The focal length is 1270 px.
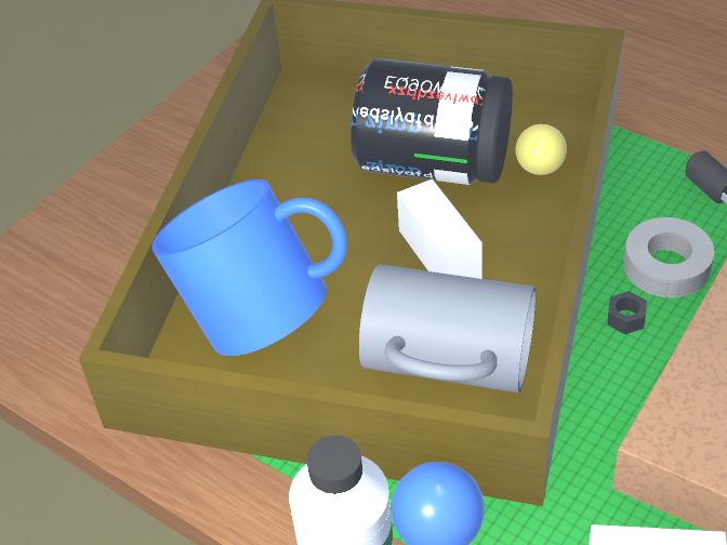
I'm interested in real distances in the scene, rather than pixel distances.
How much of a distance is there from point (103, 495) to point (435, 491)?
123.7cm

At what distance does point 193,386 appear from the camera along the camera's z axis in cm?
80.0

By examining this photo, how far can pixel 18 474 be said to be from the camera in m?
1.93

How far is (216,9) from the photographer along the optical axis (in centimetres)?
270.3

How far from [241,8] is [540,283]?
1.91 meters

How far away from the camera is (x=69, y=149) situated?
2.42m

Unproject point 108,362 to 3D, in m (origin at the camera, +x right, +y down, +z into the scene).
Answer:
(-0.161, 0.057, 0.806)

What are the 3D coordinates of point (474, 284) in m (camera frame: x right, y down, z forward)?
(0.073, 0.008, 0.835)

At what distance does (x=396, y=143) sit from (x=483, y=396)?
0.21 meters

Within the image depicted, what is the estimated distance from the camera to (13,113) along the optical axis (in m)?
2.51

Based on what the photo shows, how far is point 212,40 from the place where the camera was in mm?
2629

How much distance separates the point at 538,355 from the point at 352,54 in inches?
13.41

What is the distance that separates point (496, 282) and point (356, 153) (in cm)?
18.6

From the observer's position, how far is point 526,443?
0.76m

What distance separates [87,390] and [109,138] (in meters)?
1.61

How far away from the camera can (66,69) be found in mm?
2593

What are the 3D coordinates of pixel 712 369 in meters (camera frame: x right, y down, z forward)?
(0.223, 0.062, 0.811)

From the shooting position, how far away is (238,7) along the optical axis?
2.70 metres
